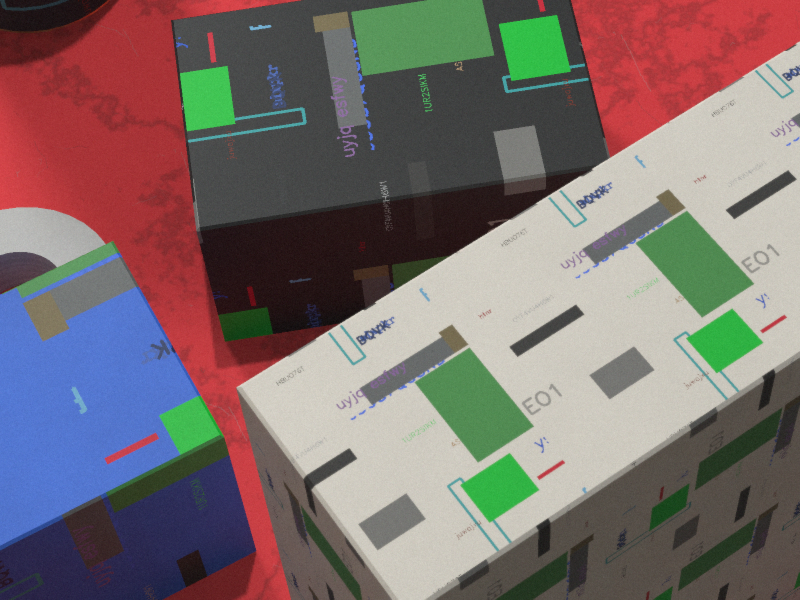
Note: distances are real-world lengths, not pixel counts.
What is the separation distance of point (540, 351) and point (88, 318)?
18.7 centimetres

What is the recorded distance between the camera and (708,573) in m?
0.47

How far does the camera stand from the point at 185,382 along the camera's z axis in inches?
21.25

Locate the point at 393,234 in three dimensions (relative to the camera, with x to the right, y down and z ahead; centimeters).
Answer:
(-0.2, -1.9, 59.4)

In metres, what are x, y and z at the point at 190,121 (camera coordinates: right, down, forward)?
(-0.061, -0.052, 0.595)

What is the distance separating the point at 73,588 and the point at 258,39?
17.1cm

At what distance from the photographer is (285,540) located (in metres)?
0.45

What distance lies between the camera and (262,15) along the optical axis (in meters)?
0.61

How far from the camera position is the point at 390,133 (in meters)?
0.59

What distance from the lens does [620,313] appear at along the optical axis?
15.91 inches

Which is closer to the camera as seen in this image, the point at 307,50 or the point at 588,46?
the point at 307,50

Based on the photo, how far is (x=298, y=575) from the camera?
18.25 inches

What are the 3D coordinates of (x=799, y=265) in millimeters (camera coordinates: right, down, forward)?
(80, -7, 408)

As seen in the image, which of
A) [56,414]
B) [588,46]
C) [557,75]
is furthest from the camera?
[588,46]

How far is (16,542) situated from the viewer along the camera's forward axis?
20.47 inches

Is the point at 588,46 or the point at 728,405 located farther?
the point at 588,46

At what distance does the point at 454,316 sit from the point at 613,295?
32mm

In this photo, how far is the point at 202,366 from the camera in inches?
24.74

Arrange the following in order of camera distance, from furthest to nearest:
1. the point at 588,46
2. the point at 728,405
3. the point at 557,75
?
1. the point at 588,46
2. the point at 557,75
3. the point at 728,405

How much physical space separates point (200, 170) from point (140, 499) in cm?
10.3

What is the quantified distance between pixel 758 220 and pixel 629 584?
0.280 feet

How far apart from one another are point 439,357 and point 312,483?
36 millimetres
